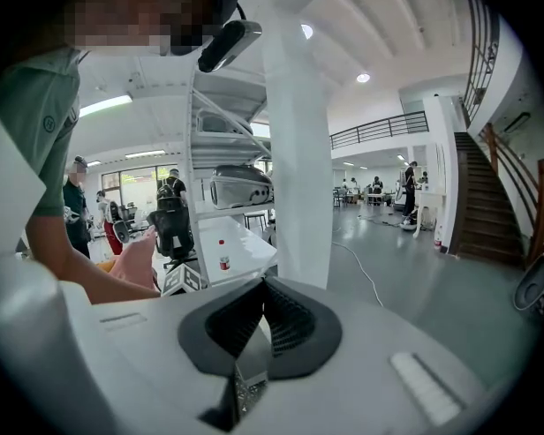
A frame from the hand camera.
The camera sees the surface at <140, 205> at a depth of 390.6 centimeters.
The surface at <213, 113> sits 60.5 centimeters from the camera.
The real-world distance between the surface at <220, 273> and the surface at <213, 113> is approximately 95.4 centimeters.
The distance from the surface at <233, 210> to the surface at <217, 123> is 51.9 centimeters.
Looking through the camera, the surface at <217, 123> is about 63.1 centimeters away.
